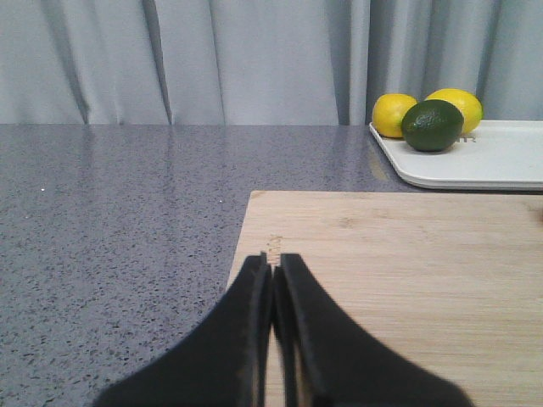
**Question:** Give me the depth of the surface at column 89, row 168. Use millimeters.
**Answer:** 491 mm.

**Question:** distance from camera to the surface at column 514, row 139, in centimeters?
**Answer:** Its depth is about 59.1 cm.

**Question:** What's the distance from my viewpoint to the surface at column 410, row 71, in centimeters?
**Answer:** I'd estimate 68.9 cm.

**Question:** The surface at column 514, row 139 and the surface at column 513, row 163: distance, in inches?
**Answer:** Somewhere around 4.6 in.

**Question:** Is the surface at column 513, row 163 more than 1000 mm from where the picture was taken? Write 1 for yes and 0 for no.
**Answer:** 0

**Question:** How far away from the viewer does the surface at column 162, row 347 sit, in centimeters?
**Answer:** The depth is 22.1 cm.

